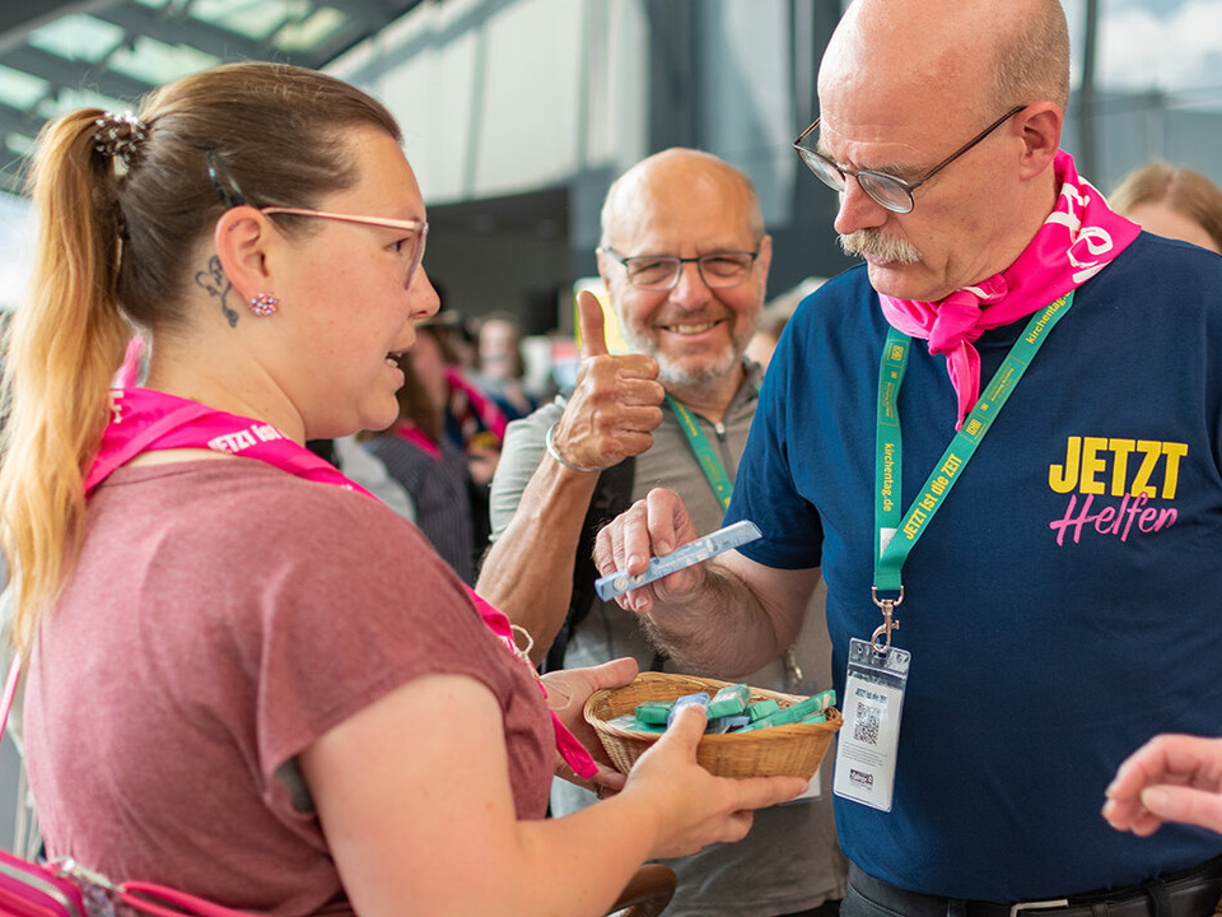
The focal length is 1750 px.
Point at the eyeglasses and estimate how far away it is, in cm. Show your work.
Location: (881, 180)
Edges: (816, 177), (1025, 108)
Size in pixels = √((1025 - 816)² + (177 - 108)²) = 220 px
Real size ≈ 18.1 cm
Distance from the camera = focal length · real size / size in pixels = 1750 · 18.1 / 220 = 144.0 cm
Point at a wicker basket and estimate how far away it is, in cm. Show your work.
Location: (712, 748)
Edges: (584, 708), (826, 748)
Size in pixels = √((826 - 584)² + (748 - 708)²) = 245 px
Real size ≈ 18.6 cm
Distance from the camera = focal length · real size / size in pixels = 1750 · 18.6 / 245 = 132.9 cm
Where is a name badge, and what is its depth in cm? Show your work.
Location: (870, 725)
Edges: (863, 805), (878, 651)
Size in pixels = √((878 - 863)² + (805 - 651)²) = 155 px
Real size ≈ 12.6 cm
Distance from the camera = focal length · real size / size in pixels = 1750 · 12.6 / 155 = 142.3 cm
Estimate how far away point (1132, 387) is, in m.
1.389
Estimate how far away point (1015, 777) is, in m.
1.398
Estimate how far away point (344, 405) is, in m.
1.244
